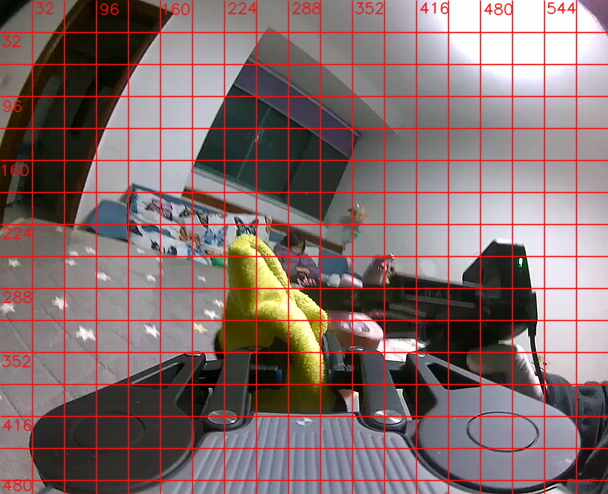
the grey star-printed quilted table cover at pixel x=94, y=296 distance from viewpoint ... 0.31 m
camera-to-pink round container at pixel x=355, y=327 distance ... 0.21 m
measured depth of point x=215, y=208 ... 2.53 m
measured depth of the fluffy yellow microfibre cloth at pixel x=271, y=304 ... 0.11 m
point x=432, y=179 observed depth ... 2.71 m
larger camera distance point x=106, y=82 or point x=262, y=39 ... point x=106, y=82
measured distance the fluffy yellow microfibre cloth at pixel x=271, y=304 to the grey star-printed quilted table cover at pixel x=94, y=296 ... 0.34 m
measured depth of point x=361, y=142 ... 3.62 m
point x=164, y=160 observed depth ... 1.87 m
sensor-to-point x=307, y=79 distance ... 2.69 m
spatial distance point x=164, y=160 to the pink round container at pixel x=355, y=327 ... 2.20 m
